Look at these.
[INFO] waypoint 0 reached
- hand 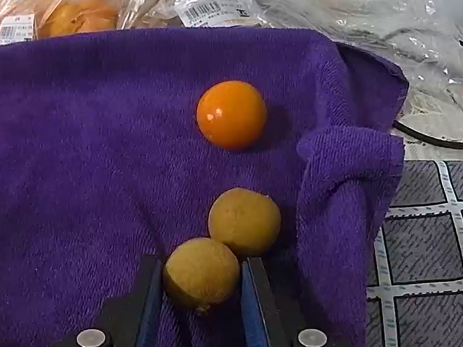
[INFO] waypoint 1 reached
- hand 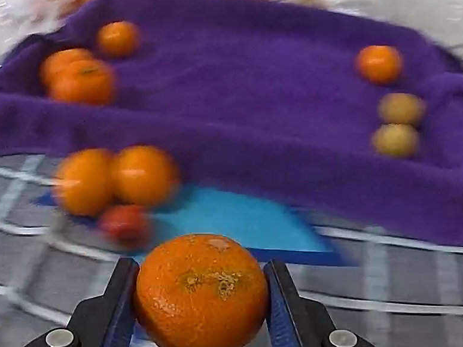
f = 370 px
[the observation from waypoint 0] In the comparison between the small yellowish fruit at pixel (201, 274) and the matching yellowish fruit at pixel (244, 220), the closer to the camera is the small yellowish fruit.
